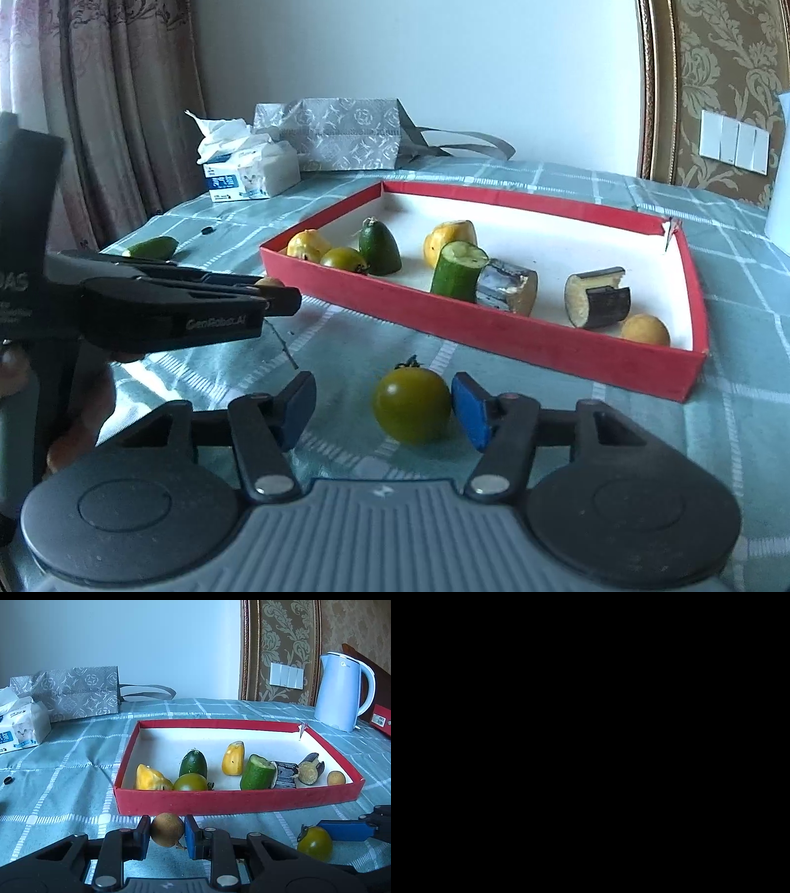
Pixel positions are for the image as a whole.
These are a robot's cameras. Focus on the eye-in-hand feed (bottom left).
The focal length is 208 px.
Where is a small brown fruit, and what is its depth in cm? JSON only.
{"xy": [167, 830], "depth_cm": 13.5}
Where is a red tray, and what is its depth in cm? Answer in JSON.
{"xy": [238, 801], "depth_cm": 18.4}
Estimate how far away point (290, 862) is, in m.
0.061
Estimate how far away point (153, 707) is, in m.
0.526
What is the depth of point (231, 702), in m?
0.591
